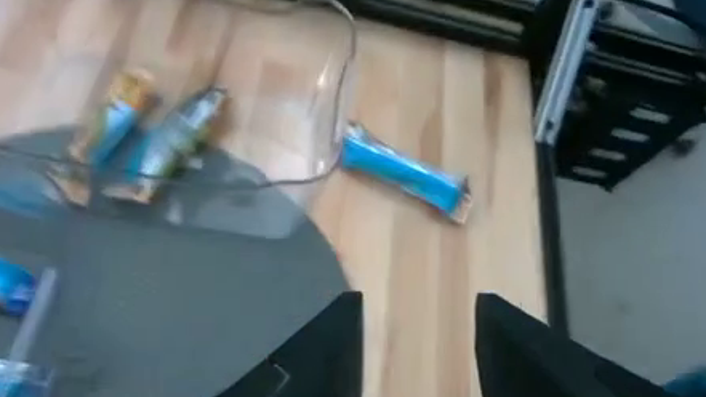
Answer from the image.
The distance between the lens and pixel column 276, row 296 is 391 mm.
The distance from the camera to pixel column 447, row 213 is 453 mm.
Of pixel column 372, row 376 and pixel column 312, row 109, the one farther from the camera is pixel column 312, row 109.
From where the picture was taken, pixel column 184, row 76 is about 475 mm away.
Looking through the camera, pixel column 554, row 53 is about 520 mm away.
The distance between the lens and pixel column 162, row 18 is 502 mm.
